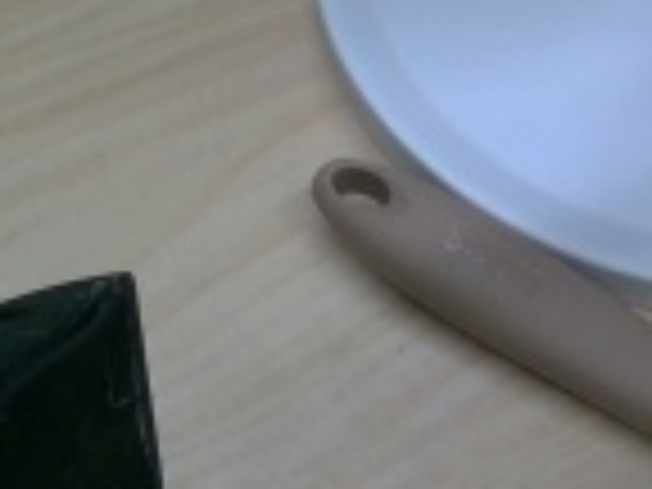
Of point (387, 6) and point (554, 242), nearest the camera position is point (554, 242).
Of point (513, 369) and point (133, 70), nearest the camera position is point (513, 369).
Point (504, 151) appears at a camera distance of 22.1 cm.
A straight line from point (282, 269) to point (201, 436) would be 4.1 cm long.
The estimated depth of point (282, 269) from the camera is 22.3 cm.
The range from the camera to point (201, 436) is 20.5 cm.
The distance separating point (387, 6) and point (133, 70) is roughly 6.3 cm.
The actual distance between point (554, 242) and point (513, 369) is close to 2.9 cm.
